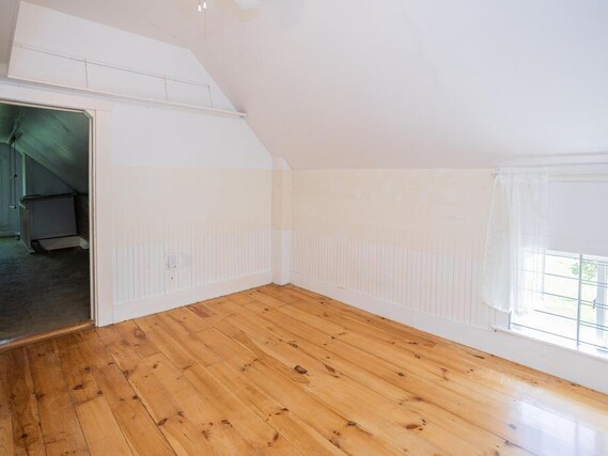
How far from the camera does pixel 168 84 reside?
11.2ft

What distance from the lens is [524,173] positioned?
97.1 inches

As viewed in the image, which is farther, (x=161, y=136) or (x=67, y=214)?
(x=67, y=214)

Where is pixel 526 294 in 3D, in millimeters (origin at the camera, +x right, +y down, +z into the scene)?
(1534, 457, 2521)

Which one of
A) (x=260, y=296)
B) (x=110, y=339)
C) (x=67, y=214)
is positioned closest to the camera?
(x=110, y=339)

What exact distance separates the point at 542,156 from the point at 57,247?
690cm

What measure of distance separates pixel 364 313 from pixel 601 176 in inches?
84.0

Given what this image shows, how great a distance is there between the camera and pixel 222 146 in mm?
3812

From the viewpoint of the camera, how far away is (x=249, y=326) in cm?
320

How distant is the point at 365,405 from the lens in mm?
2114

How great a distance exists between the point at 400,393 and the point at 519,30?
6.74 feet

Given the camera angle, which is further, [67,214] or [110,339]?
[67,214]

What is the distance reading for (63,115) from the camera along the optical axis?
12.2ft

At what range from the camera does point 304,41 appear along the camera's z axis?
254cm

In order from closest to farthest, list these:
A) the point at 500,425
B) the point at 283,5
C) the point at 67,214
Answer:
the point at 500,425 < the point at 283,5 < the point at 67,214

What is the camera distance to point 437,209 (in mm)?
3002

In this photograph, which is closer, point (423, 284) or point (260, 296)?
point (423, 284)

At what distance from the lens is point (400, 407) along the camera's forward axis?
2.09m

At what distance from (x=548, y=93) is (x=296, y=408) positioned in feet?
7.24

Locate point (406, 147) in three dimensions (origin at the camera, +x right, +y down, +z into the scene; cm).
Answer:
(83, -65, 296)

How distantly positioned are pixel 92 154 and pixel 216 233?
4.41 ft

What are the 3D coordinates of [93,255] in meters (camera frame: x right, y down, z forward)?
(-1.77, 0.23, 3.12)

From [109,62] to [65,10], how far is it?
430 mm
